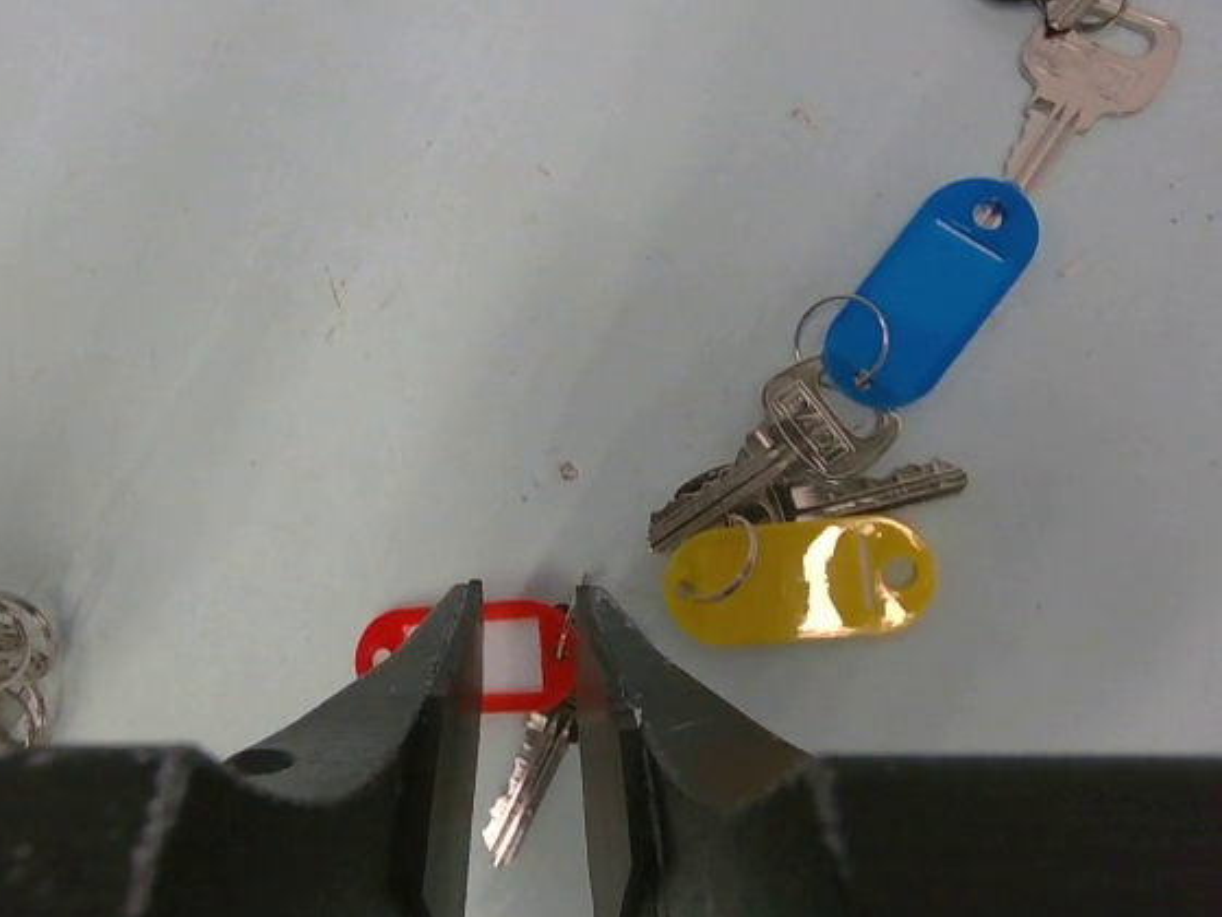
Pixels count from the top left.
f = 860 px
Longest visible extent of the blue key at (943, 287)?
4.9 centimeters
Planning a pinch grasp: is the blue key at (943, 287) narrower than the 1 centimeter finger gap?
no
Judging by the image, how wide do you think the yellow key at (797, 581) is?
2.1 centimeters
